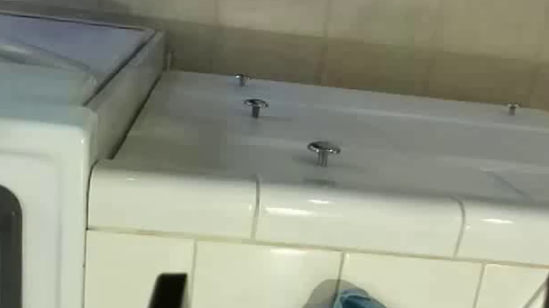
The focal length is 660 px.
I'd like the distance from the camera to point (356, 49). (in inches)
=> 42.6 in
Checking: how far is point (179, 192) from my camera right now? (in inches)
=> 18.5 in
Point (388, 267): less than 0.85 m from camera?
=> yes
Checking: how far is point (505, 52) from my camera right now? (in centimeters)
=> 110.4 cm
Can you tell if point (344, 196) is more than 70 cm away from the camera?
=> no
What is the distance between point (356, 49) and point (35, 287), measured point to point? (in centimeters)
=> 72.7 cm
